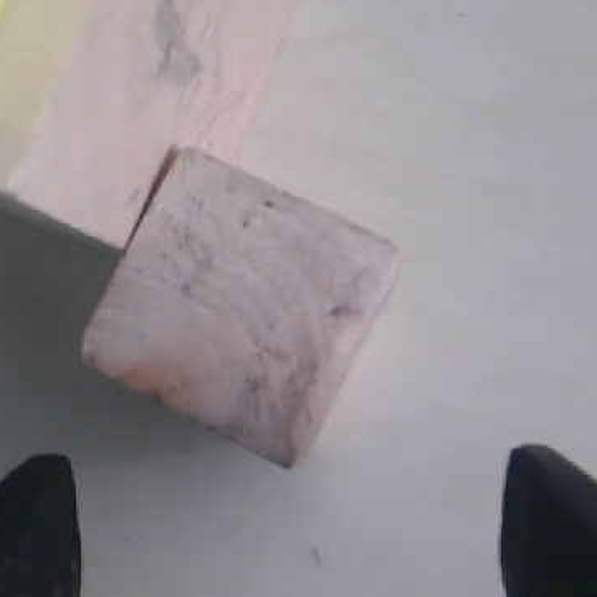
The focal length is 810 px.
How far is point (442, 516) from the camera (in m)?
0.157
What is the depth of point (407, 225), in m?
0.165
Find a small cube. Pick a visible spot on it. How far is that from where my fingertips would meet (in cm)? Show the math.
Where the fingertips would meet: pixel (290, 512), depth ~ 12.0 cm
Small cube: pixel (240, 306), depth ~ 12.7 cm
Ahead = object depth - fingertip depth = 12.7 - 12.0 = 0.7 cm
Right of the fingertips ~ -0.8 cm
Down from the fingertips ~ -3.0 cm
Total distance = sqrt(ahead**2 + right**2 + down**2) = sqrt(0.7**2 + (-0.8)**2 + (-3.0)**2) = 3.2 cm
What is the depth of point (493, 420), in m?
0.157
